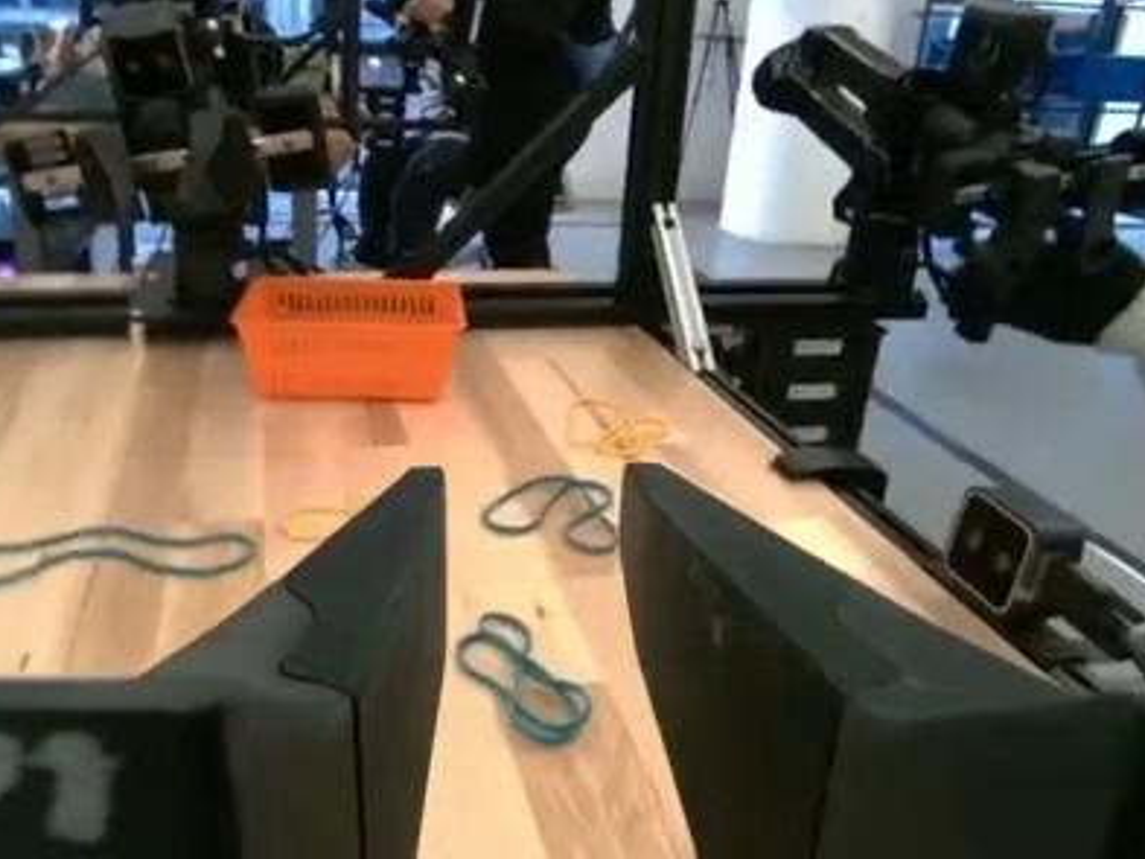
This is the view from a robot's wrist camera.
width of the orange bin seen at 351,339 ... 14.1 centimeters.
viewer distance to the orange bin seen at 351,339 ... 62.2 centimeters.
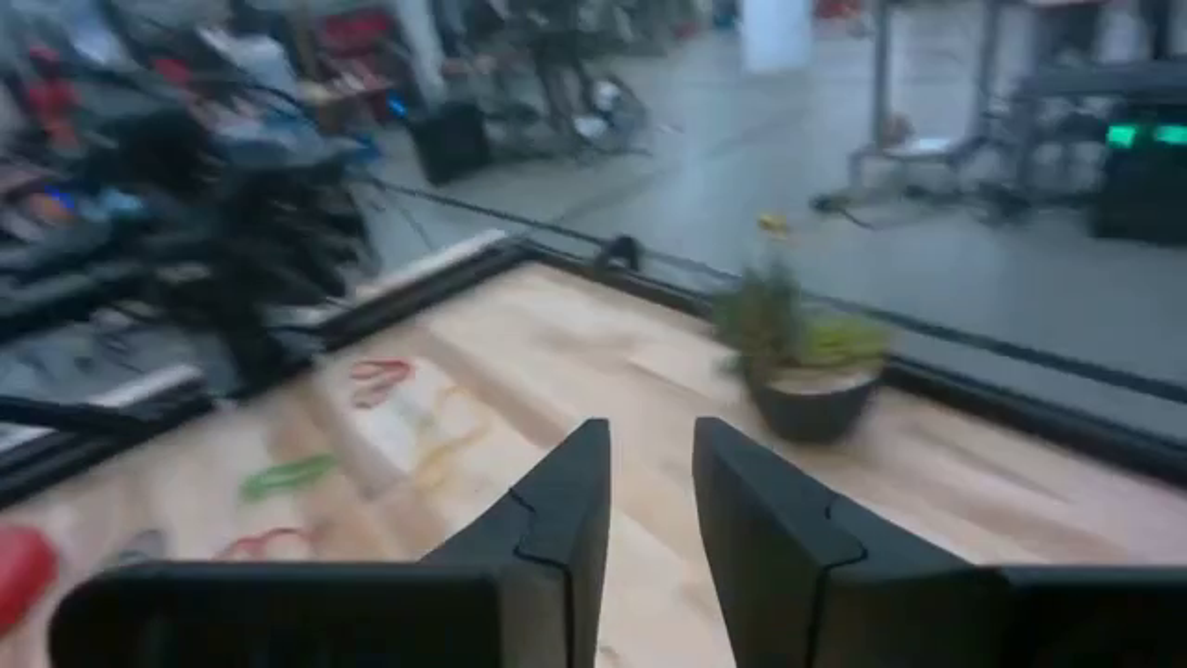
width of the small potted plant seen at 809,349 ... 8.3 centimeters.
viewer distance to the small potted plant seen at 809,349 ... 40.5 centimeters.
